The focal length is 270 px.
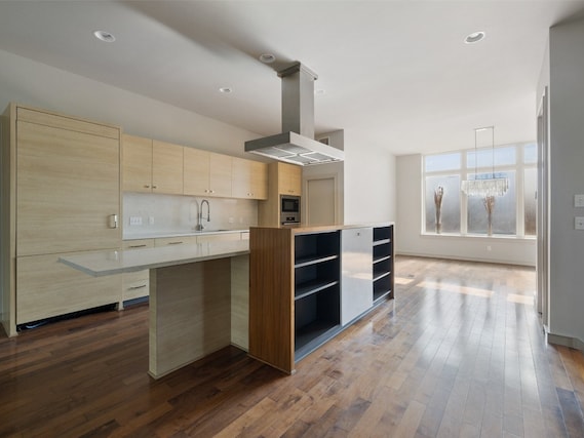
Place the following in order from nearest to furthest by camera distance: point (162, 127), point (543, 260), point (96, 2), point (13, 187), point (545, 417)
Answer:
point (545, 417) → point (96, 2) → point (13, 187) → point (543, 260) → point (162, 127)

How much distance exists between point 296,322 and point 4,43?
4.10m

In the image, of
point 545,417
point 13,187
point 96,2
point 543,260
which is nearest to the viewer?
point 545,417

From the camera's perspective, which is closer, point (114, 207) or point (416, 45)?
point (416, 45)

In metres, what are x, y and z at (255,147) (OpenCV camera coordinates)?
(-0.40, -0.78, 2.95)

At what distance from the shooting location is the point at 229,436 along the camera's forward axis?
1.46 m

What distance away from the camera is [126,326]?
2.91 meters

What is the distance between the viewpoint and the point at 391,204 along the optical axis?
7.80m

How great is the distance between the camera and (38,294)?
278 centimetres

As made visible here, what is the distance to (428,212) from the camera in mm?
7676

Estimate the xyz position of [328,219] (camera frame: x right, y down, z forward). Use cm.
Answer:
(80, 0, 584)

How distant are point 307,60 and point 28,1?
2.44 m

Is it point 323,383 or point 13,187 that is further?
point 13,187

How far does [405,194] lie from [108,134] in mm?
7212

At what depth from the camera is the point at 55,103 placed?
3266 millimetres

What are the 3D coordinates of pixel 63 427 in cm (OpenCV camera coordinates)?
(-128, 117, 154)

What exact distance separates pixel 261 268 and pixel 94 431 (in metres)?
1.34

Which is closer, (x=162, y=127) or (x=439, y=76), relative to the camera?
(x=439, y=76)

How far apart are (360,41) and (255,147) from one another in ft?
4.87

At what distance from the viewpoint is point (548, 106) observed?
8.35 feet

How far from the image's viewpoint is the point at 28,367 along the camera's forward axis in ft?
7.01

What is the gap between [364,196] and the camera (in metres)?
6.41

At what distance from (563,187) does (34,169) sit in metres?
5.02
